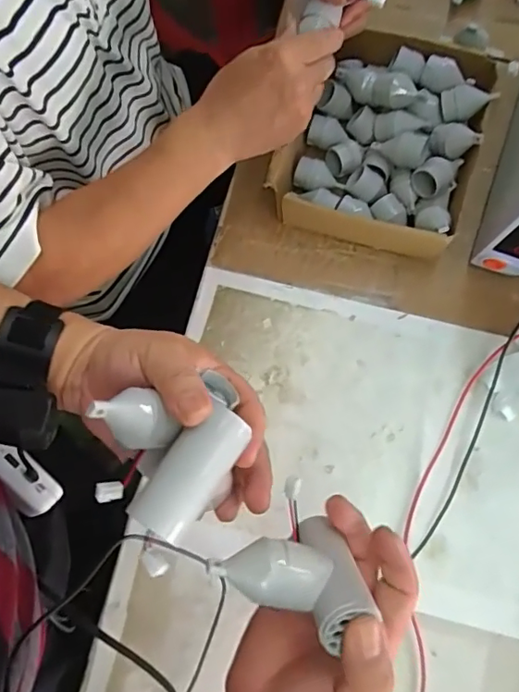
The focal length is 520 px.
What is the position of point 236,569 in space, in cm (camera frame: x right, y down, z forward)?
(-1.2, 12.0, 27.9)

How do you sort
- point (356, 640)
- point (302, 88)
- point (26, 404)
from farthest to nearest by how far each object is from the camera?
point (302, 88) > point (26, 404) > point (356, 640)

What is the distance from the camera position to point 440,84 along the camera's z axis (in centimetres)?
53.7

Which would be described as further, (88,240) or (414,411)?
(414,411)

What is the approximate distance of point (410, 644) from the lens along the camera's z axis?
49.5cm

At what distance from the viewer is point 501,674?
49.0cm

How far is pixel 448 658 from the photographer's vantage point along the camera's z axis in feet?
1.618

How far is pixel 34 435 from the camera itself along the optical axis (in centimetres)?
31.5

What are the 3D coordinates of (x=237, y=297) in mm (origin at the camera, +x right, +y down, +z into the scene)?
(-24, -53, 570)

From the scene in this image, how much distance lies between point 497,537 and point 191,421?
390mm

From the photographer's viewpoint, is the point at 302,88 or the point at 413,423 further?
the point at 413,423

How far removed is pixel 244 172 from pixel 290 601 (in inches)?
17.88

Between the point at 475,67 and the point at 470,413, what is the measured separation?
14.02 inches

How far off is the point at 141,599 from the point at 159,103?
534 mm

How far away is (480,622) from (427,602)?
53 mm

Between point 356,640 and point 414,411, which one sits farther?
point 414,411

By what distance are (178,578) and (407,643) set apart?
0.751 ft

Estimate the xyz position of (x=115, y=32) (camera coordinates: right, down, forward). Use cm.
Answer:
(-13.7, -29.8, 50.0)

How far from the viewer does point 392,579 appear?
0.315 m

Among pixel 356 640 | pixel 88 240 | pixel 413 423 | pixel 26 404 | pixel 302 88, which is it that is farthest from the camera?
pixel 413 423

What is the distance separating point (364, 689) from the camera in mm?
258

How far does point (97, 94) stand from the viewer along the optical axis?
0.503m

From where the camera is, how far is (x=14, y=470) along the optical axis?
1.335ft
